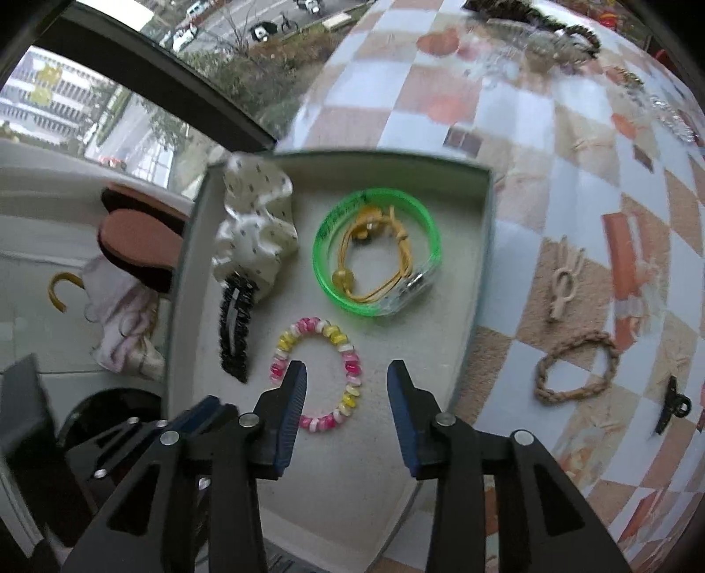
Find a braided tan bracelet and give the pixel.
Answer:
[575, 368]

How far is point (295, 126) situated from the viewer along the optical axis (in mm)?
200

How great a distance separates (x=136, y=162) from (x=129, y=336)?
3.14 metres

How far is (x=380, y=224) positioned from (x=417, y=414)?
11.6cm

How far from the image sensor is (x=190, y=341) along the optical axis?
21.1 cm

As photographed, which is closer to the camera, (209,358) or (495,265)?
(495,265)

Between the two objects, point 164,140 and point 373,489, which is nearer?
point 373,489

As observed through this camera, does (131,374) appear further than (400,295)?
Yes

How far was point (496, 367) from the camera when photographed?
5.43 inches

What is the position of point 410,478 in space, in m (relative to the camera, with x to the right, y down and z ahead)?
(0.042, 0.115, 0.147)

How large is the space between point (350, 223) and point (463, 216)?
0.07m

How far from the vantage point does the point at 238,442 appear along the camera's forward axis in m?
0.07

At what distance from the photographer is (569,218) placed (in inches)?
4.87

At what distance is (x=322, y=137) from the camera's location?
188 mm

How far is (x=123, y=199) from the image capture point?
35.3 cm

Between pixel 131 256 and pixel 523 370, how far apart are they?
0.48 metres

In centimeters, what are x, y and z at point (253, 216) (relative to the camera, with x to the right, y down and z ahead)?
(-5.6, -5.2, 15.4)

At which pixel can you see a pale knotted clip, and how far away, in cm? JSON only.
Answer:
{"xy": [564, 282], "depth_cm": 12.4}

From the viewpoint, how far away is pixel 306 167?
16.3 cm
